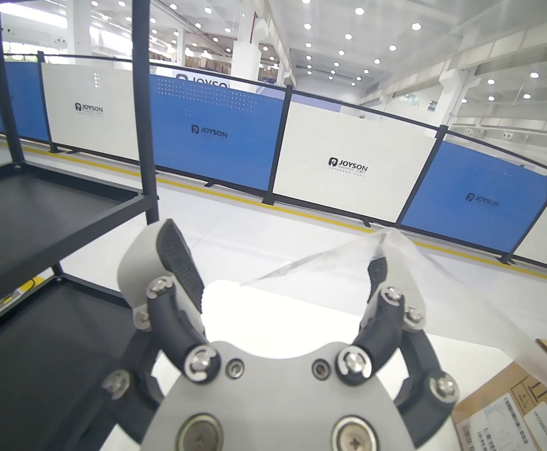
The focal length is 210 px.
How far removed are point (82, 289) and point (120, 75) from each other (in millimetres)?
2452

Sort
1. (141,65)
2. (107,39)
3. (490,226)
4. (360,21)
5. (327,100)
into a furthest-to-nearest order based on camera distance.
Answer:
(360,21)
(107,39)
(490,226)
(327,100)
(141,65)

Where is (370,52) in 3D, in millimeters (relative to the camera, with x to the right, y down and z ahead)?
(2119, -4025, 4492)

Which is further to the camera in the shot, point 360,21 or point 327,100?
point 360,21

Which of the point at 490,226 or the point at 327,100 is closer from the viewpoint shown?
the point at 327,100

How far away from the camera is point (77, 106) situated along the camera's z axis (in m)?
2.103

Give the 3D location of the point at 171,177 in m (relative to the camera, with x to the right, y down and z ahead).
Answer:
(-1.331, -0.605, 2.497)

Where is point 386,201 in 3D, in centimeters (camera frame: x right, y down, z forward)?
(121.2, -26.8, 228.7)

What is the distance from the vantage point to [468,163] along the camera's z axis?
6.468 feet

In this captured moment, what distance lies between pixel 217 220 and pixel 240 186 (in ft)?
2.413

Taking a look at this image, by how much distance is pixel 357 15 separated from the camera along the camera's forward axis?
11.884ft

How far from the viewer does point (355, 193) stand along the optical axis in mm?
2292

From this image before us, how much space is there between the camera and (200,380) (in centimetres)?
5.5

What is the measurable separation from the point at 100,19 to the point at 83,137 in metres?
2.573

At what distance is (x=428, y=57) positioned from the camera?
13.245ft

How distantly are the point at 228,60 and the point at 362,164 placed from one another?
13.879ft

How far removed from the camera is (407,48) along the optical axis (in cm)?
402.2

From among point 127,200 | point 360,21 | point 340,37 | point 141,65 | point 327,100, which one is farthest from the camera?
point 340,37

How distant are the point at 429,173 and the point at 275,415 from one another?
2.633 m

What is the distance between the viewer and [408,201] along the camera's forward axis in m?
2.244

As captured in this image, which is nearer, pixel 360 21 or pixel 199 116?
pixel 199 116

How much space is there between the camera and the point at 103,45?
3167 millimetres

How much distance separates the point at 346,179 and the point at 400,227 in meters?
0.896
